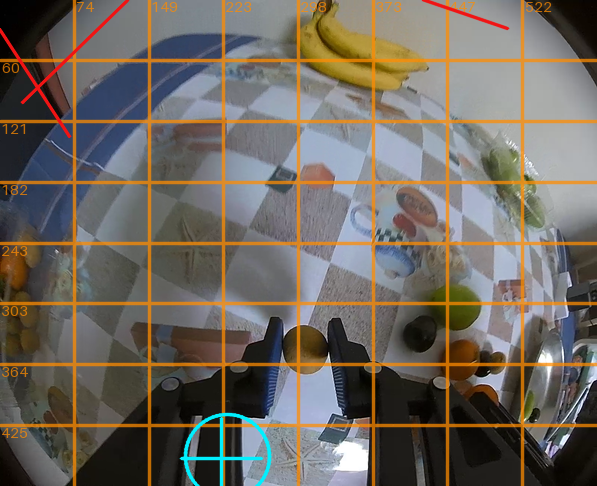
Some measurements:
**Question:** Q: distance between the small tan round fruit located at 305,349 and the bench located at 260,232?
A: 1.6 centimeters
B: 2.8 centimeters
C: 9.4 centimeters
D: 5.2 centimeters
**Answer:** C

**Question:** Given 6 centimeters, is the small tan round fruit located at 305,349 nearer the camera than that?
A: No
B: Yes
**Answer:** A

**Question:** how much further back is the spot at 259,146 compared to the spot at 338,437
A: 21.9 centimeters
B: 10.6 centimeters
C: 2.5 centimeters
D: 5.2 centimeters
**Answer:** D

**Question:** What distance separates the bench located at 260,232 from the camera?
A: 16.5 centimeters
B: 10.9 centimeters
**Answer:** A

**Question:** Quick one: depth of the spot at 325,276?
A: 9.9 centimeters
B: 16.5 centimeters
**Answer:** B

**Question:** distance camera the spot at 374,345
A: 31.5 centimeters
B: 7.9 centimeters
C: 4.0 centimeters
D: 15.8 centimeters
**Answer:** D

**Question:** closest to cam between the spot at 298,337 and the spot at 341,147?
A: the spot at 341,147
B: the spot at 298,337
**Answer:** B

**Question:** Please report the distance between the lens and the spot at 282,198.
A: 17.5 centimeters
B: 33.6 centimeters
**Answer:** A

